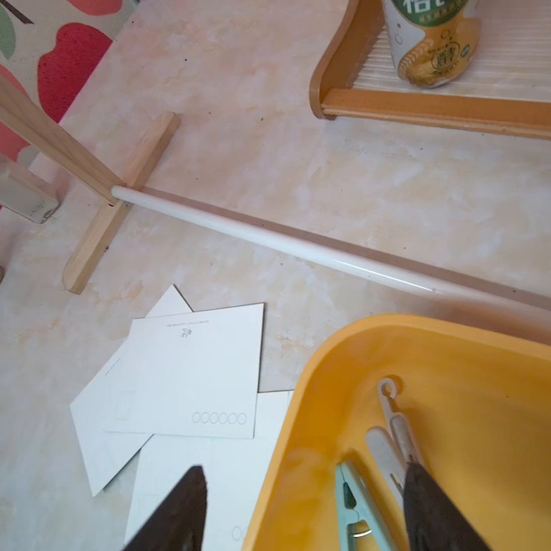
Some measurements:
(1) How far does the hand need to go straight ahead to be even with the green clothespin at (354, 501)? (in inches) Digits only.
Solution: 2.4
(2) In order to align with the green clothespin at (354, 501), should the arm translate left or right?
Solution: right
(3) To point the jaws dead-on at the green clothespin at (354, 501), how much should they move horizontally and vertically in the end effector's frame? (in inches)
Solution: right: 1.2, down: 3.8
